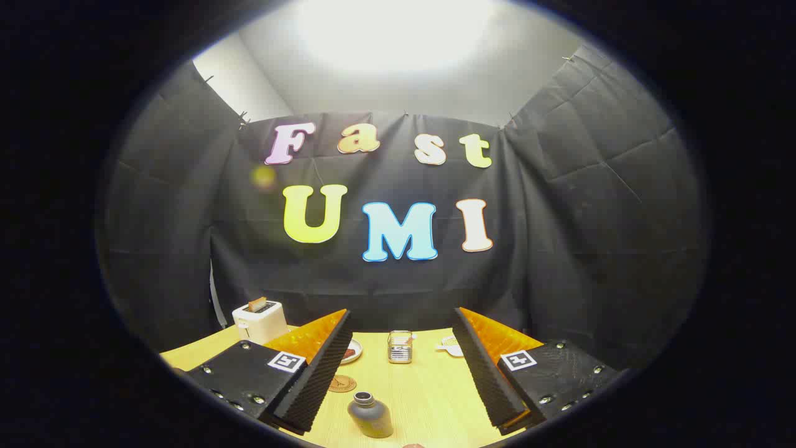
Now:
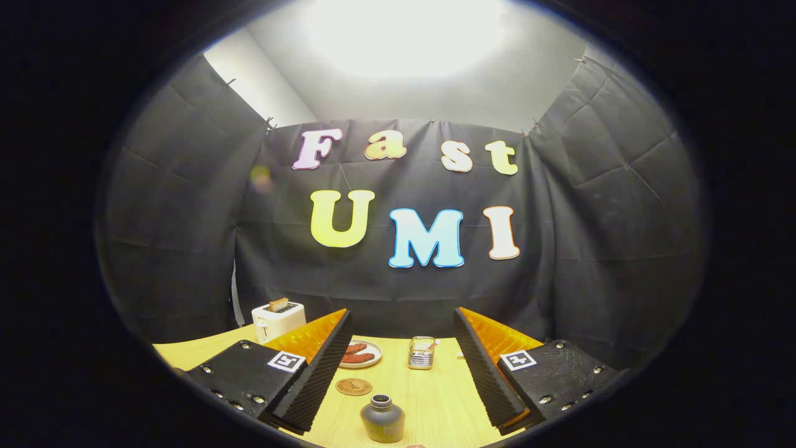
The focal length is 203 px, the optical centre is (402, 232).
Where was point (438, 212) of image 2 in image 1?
[410, 205]
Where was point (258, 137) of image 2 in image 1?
[231, 132]
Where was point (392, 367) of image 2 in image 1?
[373, 362]
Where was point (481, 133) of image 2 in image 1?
[456, 126]
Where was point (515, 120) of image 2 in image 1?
[492, 114]
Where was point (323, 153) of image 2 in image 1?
[296, 147]
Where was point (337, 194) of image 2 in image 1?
[309, 189]
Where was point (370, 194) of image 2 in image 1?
[343, 188]
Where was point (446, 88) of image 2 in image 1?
[423, 81]
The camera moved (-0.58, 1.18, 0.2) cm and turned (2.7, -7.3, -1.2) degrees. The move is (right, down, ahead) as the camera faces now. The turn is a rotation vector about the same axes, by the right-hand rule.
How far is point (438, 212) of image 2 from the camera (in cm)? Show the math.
Same point in image 1: (410, 205)
Lens distortion: small
With the camera's turn undone = (410, 205) rotated by (-2.7, 7.3, 1.2) degrees = (437, 215)
Disparity in y = 215 - 212 = 3 px, too small to triangulate
Depth ≈ 91.3 cm
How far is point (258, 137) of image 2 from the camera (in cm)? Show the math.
Same point in image 1: (231, 132)
Lens distortion: too large to triangulate
Depth ≈ 106.3 cm
